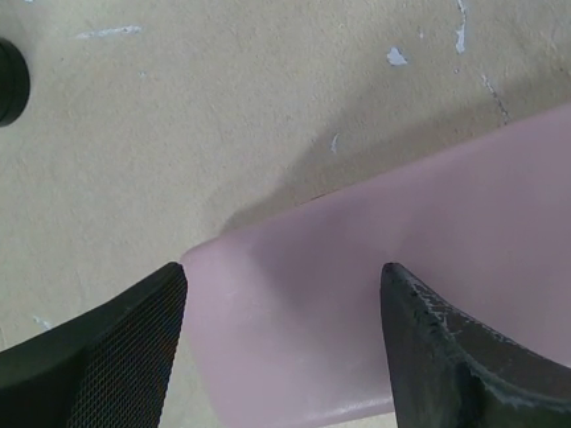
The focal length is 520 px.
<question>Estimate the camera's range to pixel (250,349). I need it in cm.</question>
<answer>17.2 cm.</answer>
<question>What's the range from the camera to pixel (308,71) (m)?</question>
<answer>0.185 m.</answer>
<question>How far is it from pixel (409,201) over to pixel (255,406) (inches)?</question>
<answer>3.3 in.</answer>
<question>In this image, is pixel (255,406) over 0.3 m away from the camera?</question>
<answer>No.</answer>
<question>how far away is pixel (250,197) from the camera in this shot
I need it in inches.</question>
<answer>7.9 in.</answer>
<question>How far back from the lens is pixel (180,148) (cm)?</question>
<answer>20.9 cm.</answer>
